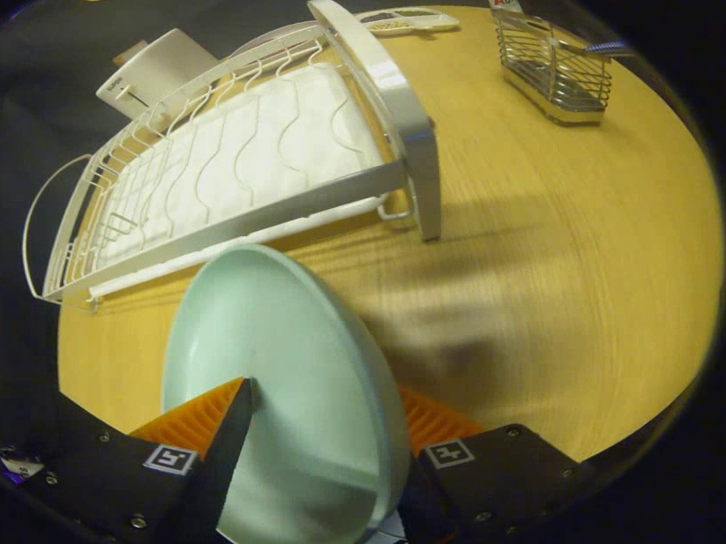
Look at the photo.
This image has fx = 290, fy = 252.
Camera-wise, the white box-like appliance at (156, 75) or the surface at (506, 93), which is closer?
The surface at (506, 93).
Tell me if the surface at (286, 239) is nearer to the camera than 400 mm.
Yes.
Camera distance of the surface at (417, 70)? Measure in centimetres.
23.8 cm.
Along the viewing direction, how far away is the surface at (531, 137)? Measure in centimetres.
16.9 cm.
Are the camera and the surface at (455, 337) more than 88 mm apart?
Yes.
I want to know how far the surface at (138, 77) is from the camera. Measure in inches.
8.5 in.
